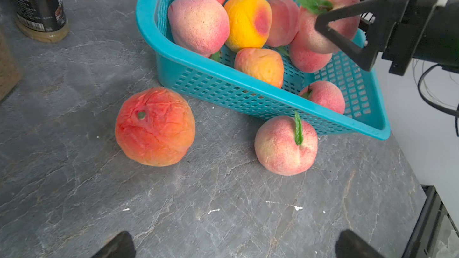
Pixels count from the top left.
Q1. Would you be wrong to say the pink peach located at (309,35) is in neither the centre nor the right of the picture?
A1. Yes

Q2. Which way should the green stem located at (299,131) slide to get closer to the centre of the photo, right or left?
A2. Left

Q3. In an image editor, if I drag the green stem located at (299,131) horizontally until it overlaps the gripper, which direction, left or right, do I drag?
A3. Left

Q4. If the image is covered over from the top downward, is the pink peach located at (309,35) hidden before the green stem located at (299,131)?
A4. Yes

